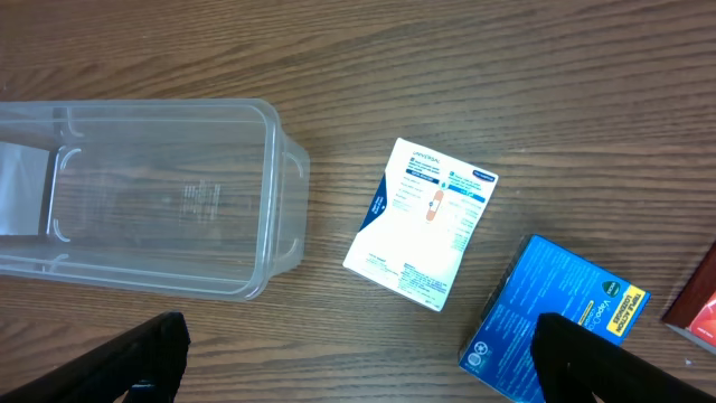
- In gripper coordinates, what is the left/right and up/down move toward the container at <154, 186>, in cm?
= 20.5 to the left, 6.9 down
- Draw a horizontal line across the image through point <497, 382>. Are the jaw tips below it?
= no
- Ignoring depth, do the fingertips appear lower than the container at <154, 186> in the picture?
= yes
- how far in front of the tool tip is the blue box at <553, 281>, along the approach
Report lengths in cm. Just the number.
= 13.6
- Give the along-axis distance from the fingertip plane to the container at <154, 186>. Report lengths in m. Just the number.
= 0.266
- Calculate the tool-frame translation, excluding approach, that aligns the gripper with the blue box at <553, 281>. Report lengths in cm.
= 13.8 to the right, 8.6 down
